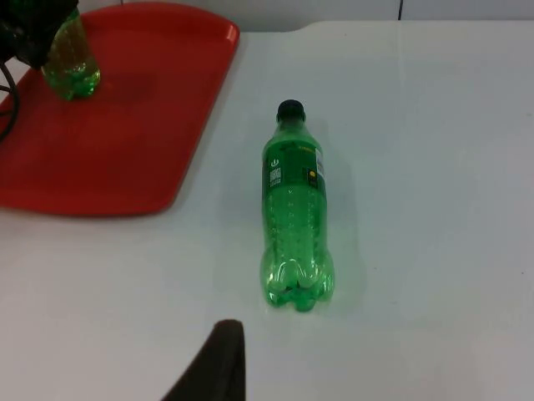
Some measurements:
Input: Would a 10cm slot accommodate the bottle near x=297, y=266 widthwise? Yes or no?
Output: yes
